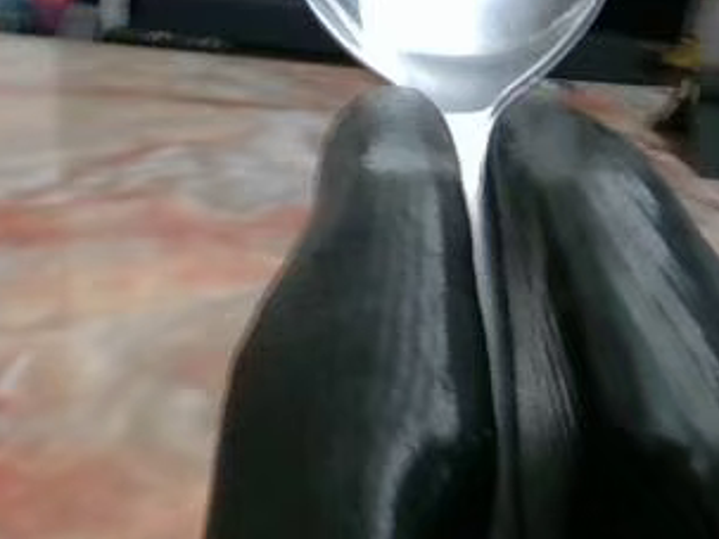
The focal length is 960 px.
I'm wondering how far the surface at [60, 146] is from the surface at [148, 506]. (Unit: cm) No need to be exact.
36 centimetres
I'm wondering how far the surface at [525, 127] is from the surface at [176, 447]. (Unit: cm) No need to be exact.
30 centimetres
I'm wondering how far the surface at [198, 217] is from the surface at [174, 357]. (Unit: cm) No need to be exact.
15 centimetres
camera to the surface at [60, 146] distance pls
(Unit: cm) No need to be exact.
63 centimetres
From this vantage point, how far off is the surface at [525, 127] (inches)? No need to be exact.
4 inches
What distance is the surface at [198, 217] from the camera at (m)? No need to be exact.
0.55 metres
